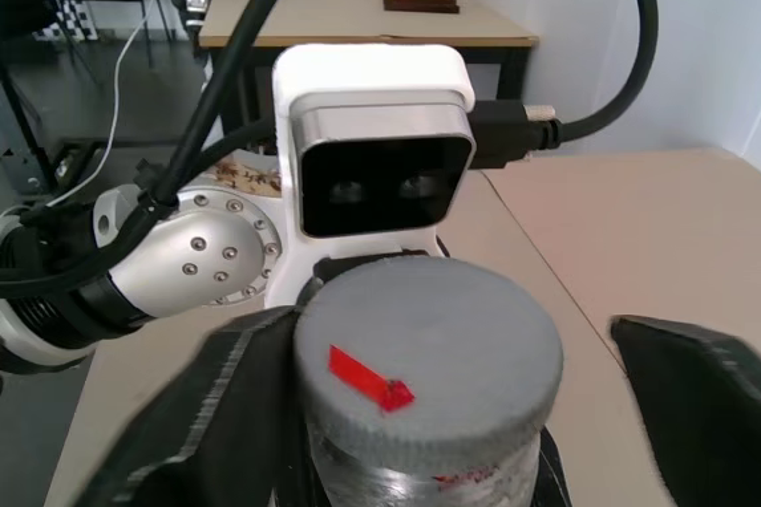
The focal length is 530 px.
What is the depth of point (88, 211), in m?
0.222
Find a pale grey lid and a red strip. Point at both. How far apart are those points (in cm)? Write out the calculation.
Pale grey lid: pixel (446, 327), depth ~ 9.4 cm
Red strip: pixel (391, 394), depth ~ 8.0 cm
Difference across the image ~ 1.3 cm
Depth difference = 9.4 - 8.0 = 1.4 cm
Distance = sqrt(difference across the image**2 + depth difference**2) = sqrt(1.3**2 + 1.4**2) = 1.9 cm
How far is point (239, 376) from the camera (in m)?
0.070
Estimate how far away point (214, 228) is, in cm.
21.1
